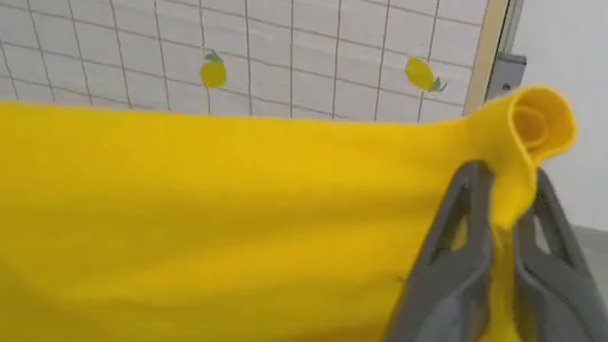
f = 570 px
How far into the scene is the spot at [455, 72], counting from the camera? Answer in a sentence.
I'd estimate 603 mm.
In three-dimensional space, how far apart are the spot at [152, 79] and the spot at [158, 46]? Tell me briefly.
~46 mm
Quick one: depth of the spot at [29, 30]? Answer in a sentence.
The spot at [29, 30] sits about 741 mm away.
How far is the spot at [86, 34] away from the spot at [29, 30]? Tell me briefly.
68 mm or so.
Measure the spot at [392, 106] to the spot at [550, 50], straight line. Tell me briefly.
Approximately 246 mm.
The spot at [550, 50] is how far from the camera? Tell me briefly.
708 mm from the camera.
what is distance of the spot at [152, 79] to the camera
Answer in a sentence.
The camera is 732 mm from the spot at [152, 79].
